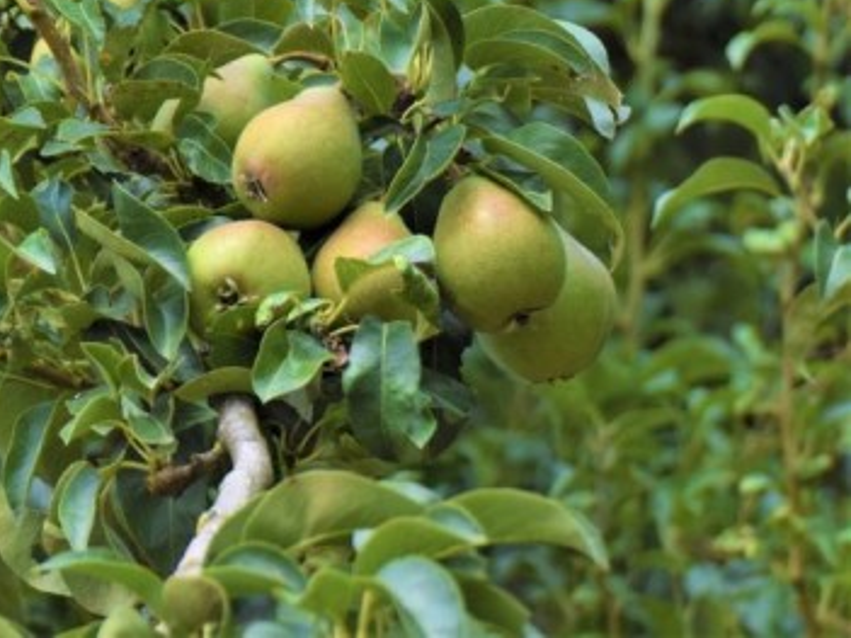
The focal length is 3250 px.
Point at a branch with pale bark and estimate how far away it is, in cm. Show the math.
Pixel: (233, 481)
Endpoints: (195, 573), (250, 401)
Span in pixels = sqrt((250 - 195)**2 + (573 - 401)**2) = 181 px
Physical span ~ 8.6 cm
Depth = focal length * physical span / span in pixels = 3250 * 8.6 / 181 = 154.4 cm
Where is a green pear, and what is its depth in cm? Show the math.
Pixel: (495, 255)
Endpoints: (466, 178), (520, 319)
Span in pixels = sqrt((520 - 466)**2 + (319 - 178)**2) = 151 px
Physical span ~ 7.4 cm
Depth = focal length * physical span / span in pixels = 3250 * 7.4 / 151 = 159.3 cm
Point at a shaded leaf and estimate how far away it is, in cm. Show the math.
Pixel: (532, 522)
Endpoints: (447, 500), (602, 544)
Span in pixels = sqrt((602 - 447)**2 + (544 - 500)**2) = 161 px
Physical span ~ 6.8 cm
Depth = focal length * physical span / span in pixels = 3250 * 6.8 / 161 = 137.3 cm
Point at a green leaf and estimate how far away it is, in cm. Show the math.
Pixel: (313, 510)
Endpoints: (219, 530), (406, 496)
Span in pixels = sqrt((406 - 219)**2 + (530 - 496)**2) = 190 px
Physical span ~ 8.1 cm
Depth = focal length * physical span / span in pixels = 3250 * 8.1 / 190 = 138.6 cm
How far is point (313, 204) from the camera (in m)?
1.634
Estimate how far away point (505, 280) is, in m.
1.594
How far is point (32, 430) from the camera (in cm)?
165.4
